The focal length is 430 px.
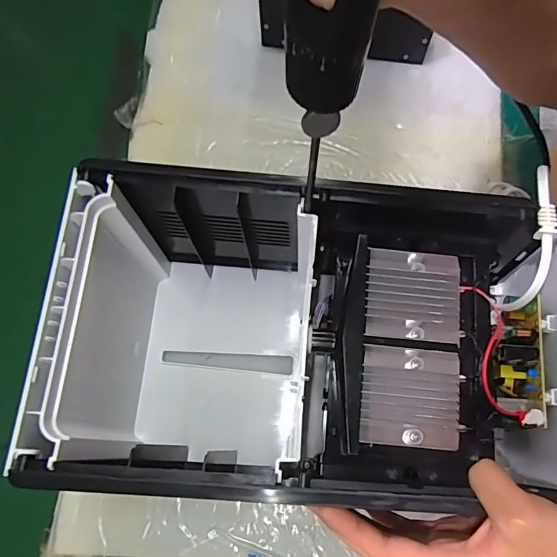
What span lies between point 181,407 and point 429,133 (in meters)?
0.384

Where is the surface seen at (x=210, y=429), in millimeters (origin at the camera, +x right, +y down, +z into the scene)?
(-62, 145, 392)

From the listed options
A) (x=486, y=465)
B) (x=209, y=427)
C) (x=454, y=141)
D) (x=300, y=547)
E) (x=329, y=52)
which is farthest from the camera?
(x=454, y=141)

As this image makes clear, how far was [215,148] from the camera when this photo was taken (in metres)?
0.489

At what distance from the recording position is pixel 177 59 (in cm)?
52.0

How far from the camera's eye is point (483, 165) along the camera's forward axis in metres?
0.467

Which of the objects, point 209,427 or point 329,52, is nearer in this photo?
point 329,52

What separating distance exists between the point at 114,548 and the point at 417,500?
0.264 meters

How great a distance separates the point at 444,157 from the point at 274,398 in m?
0.311

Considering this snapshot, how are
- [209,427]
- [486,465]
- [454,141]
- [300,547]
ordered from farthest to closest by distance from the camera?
[454,141] → [209,427] → [300,547] → [486,465]

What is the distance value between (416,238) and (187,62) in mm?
327

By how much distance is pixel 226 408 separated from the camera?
0.402 meters

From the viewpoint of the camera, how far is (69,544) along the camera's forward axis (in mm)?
343

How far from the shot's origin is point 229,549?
0.330 metres

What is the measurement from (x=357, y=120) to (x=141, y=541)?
457 mm

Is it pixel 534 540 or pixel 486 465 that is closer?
pixel 534 540

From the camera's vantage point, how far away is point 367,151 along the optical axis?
0.479m

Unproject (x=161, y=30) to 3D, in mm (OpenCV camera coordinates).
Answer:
(-124, -265, 548)

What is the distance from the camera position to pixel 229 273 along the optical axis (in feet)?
1.396

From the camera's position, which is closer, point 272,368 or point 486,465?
point 486,465

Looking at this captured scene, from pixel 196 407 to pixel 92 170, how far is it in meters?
0.210

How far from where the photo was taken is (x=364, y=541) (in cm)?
21.7

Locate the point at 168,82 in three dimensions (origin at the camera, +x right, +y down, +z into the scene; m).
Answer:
(-0.112, -0.201, 0.519)
